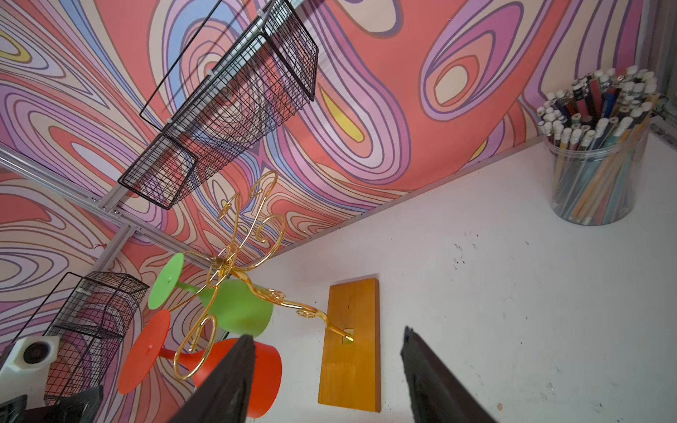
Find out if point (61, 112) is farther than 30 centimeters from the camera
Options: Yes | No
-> Yes
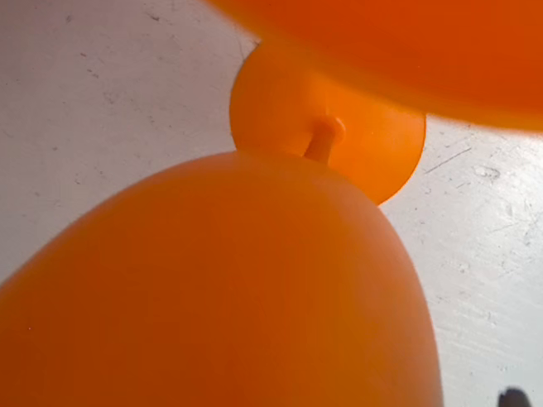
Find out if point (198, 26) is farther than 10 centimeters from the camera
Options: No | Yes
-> Yes
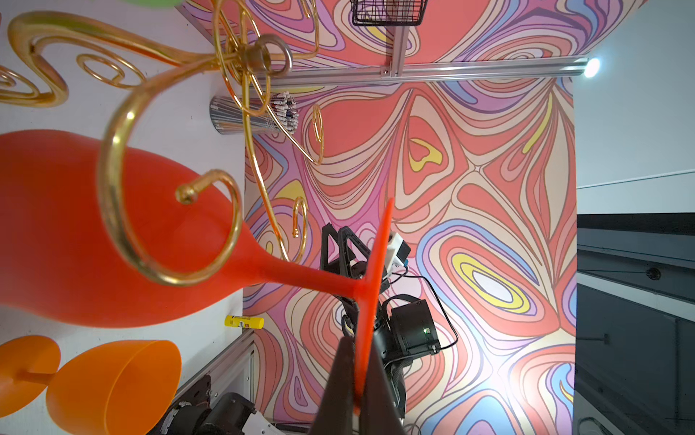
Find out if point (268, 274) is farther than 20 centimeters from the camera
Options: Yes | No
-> No
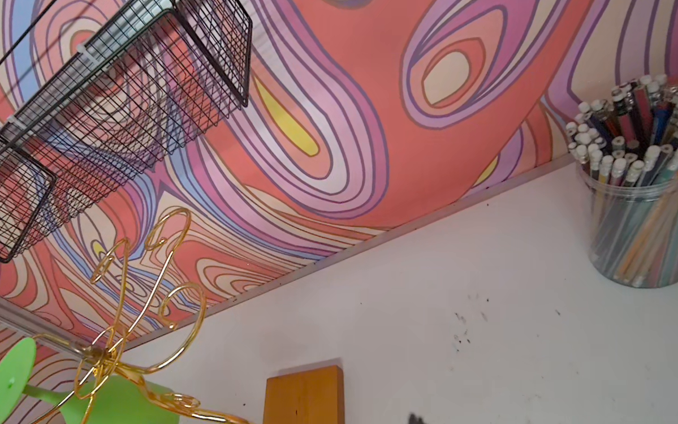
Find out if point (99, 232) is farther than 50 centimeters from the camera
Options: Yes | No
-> Yes
